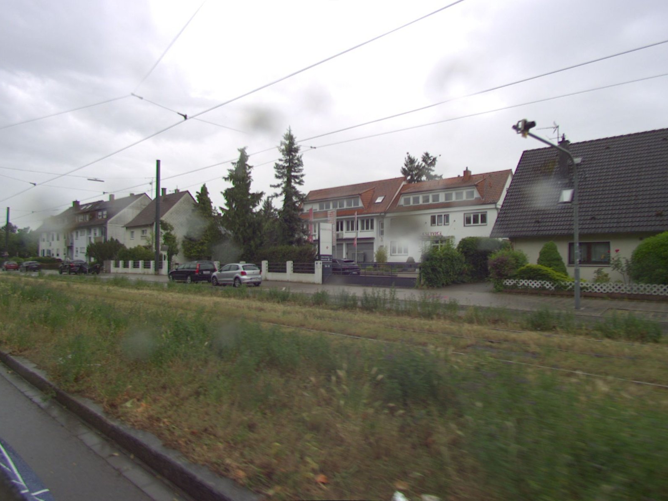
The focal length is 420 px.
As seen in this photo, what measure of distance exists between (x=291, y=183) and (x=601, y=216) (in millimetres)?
21149

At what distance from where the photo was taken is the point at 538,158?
90.3ft

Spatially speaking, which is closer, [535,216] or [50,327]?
[50,327]

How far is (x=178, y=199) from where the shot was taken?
56.7 meters

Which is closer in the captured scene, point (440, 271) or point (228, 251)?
point (440, 271)

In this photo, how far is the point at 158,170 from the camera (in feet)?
137

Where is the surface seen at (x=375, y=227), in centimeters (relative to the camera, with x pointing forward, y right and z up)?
(5529, 556, 299)

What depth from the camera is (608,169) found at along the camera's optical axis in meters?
23.6

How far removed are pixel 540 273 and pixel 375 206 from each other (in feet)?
126

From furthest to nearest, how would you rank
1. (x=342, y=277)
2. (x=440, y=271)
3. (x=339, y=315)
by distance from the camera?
(x=342, y=277), (x=440, y=271), (x=339, y=315)

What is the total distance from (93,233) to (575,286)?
68948 mm

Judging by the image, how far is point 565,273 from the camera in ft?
67.8

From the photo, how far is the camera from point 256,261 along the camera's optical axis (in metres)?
32.6

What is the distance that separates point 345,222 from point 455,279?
35434mm

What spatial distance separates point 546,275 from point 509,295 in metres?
1.76

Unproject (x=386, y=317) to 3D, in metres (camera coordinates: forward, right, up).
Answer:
(10.86, 1.36, -1.71)

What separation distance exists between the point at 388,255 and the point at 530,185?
28.7 metres

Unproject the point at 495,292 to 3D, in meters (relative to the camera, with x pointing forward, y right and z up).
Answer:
(19.50, 7.59, -1.90)

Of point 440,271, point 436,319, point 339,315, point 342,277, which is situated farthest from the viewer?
point 342,277

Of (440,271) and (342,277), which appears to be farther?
(342,277)

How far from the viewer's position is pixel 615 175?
22.9m

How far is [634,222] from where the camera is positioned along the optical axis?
1997 cm

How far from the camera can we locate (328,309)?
13219 millimetres
